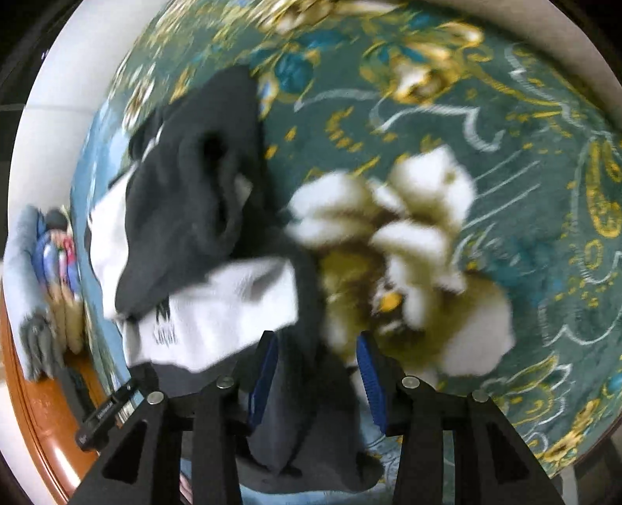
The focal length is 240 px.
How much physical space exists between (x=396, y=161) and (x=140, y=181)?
17.9cm

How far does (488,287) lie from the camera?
0.099 meters

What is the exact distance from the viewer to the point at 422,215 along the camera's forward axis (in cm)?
11.7

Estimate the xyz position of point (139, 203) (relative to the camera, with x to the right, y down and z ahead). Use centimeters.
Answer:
(-13.3, -4.2, 15.0)

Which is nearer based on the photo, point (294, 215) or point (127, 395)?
point (294, 215)

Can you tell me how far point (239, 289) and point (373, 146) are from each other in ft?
0.385

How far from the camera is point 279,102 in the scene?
0.516ft

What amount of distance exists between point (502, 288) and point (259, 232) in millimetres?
143

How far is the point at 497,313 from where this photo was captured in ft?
0.315

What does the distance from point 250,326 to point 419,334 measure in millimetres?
110

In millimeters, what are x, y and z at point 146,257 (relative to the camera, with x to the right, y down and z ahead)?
(-131, 1, 159)

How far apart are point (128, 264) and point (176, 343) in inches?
3.78

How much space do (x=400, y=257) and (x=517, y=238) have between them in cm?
6.8

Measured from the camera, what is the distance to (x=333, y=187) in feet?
0.459

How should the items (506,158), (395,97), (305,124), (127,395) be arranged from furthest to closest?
(127,395)
(305,124)
(395,97)
(506,158)

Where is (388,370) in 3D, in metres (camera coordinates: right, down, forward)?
(0.029, 0.044, 0.079)

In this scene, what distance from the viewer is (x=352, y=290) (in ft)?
0.448

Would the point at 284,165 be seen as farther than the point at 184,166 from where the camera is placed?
Yes

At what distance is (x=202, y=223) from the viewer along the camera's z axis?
0.114 m

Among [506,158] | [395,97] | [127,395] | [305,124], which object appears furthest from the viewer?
[127,395]

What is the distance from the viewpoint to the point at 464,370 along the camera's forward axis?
103 mm

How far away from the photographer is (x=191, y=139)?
11.3 cm

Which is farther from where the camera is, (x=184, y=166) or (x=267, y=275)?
(x=267, y=275)
